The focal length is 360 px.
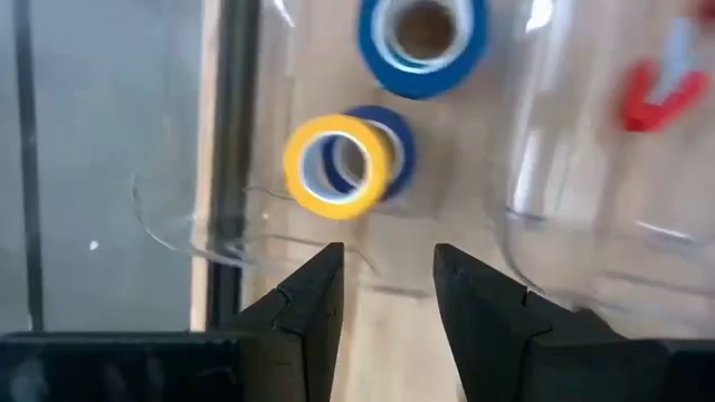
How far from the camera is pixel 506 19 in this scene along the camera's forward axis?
0.807 feet

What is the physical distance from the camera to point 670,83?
0.225 metres

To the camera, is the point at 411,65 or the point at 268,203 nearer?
the point at 411,65

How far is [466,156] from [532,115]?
5.7cm

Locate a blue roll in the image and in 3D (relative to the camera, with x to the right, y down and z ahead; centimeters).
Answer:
(393, 140), at (2.0, -4.0, 22.3)

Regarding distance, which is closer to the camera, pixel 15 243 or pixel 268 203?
pixel 268 203

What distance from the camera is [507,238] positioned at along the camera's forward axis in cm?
27.2

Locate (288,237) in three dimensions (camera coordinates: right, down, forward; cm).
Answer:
(-5.7, 2.6, 28.8)

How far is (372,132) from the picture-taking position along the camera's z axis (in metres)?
0.199

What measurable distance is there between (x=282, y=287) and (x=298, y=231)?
0.705ft

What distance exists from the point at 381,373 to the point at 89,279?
1.307 m

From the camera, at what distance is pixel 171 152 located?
0.296m

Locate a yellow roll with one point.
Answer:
(336, 168)

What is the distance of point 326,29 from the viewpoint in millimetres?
254

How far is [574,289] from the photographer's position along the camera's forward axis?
262 mm

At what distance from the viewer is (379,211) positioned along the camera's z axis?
279 mm

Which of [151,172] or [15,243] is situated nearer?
[151,172]

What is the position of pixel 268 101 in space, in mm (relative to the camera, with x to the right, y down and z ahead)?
(-68, -76, 266)

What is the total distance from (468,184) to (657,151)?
123 mm
